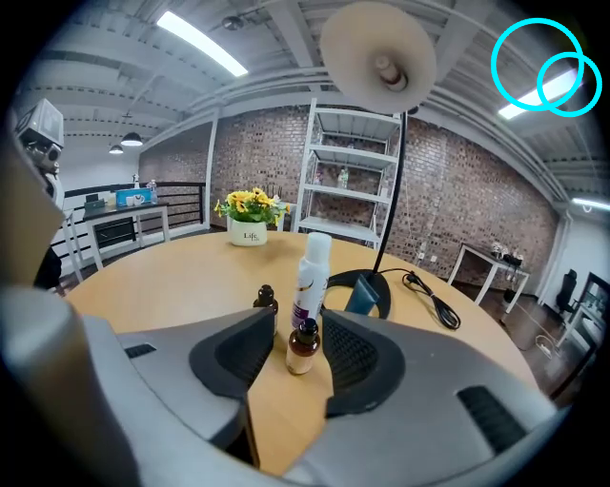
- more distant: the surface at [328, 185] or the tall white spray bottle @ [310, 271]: the surface at [328, 185]
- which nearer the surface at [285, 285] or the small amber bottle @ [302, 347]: the small amber bottle @ [302, 347]
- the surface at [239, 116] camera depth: 2.15m
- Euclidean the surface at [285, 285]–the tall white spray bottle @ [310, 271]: 0.15m
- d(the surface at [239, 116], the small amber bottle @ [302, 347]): 3.39m
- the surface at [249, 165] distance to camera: 2.35m
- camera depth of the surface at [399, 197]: 1.81m
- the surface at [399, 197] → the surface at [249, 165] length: 2.54m
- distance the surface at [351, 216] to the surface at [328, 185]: 0.56m
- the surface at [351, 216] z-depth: 2.08m
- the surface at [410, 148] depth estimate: 1.58m
